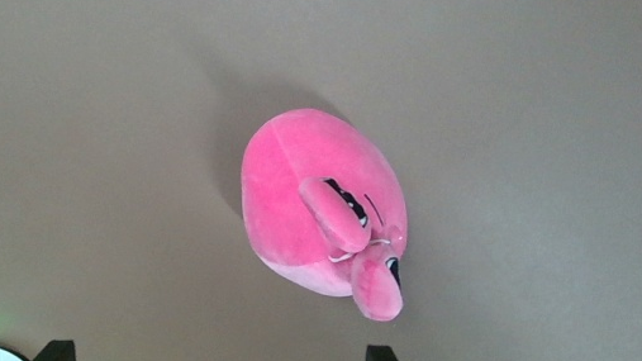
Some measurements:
Please check if the pink toy @ (322, 195)'s width goes beyond 30cm. (Y/N)
N.
What's the depth of the pink toy @ (322, 195) in this frame (centimeters)? A rough figure will do. Reply in plain English.
Somewhere near 35cm.
